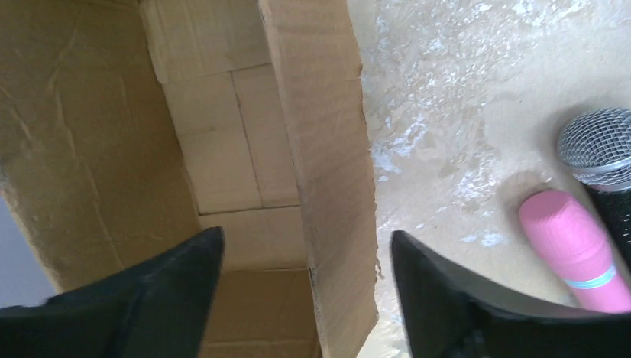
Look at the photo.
- the box wall at (323, 134) range from camera: 15 cm
- the point at (448, 179) depth value: 26 cm
- the point at (576, 237) depth estimate: 22 cm
- the point at (545, 63) depth: 23 cm
- sensor-to-point at (506, 181) distance: 26 cm
- foreground pick, the point at (476, 70) vs the point at (438, 310): the point at (438, 310)
